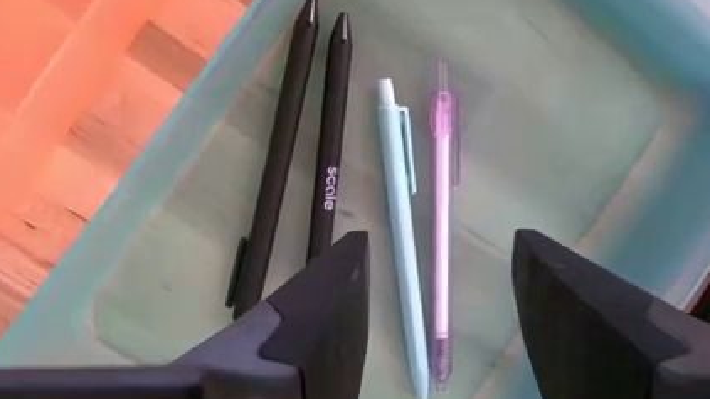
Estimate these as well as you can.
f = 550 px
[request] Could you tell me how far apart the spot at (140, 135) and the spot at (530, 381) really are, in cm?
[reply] About 21.1cm
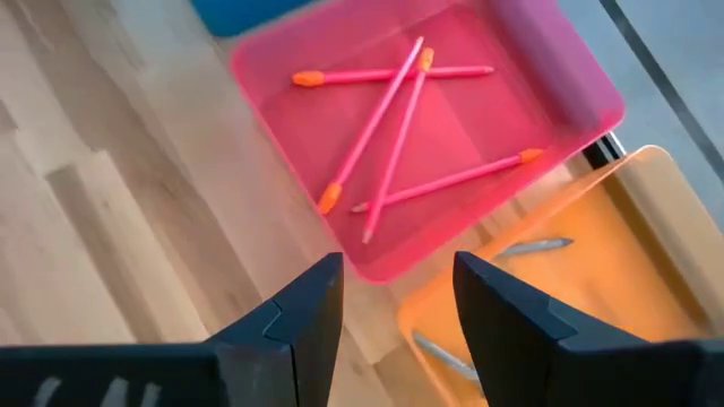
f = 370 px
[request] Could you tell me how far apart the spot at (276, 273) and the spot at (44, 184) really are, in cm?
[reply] About 18.0cm
